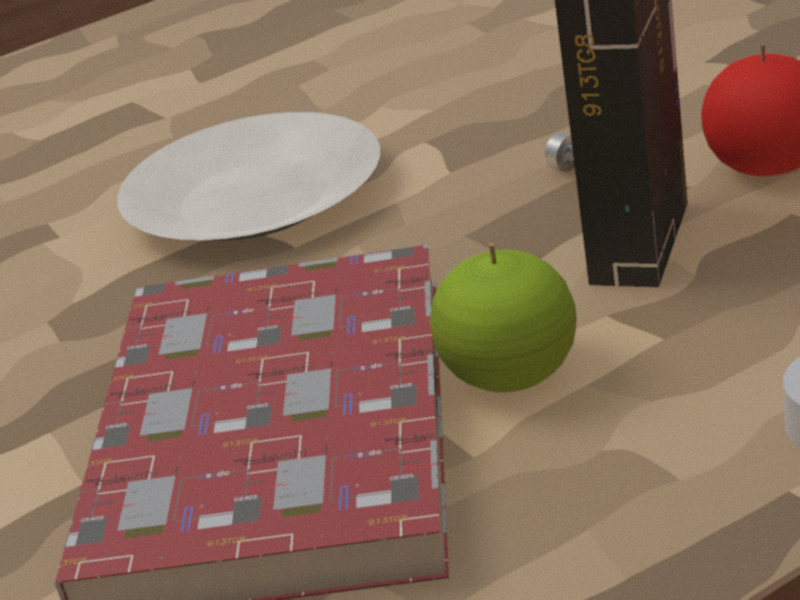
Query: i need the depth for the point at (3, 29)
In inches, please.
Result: 137 inches
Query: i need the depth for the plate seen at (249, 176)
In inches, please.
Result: 39 inches
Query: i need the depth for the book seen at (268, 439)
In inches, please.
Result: 28 inches
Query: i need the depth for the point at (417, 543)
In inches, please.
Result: 25 inches
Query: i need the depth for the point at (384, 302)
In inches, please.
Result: 31 inches
